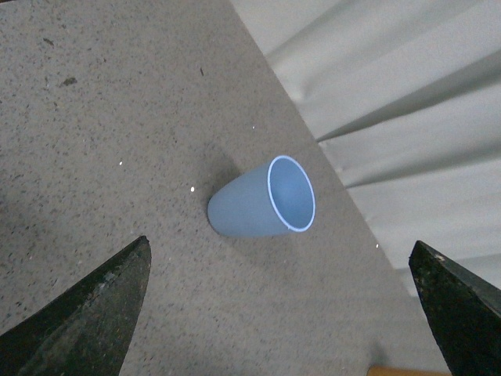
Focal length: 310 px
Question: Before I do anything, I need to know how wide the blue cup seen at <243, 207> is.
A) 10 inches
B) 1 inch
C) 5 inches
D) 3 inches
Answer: D)

